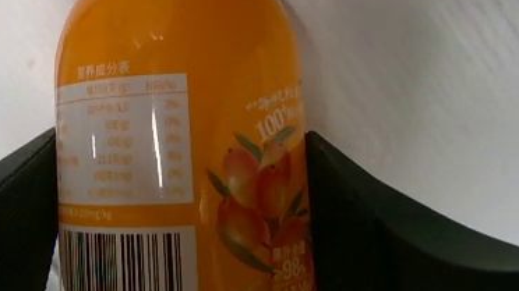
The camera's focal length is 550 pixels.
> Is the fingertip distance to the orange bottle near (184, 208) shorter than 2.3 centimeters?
no
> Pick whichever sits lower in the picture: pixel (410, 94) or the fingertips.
the fingertips
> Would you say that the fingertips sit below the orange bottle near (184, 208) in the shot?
no
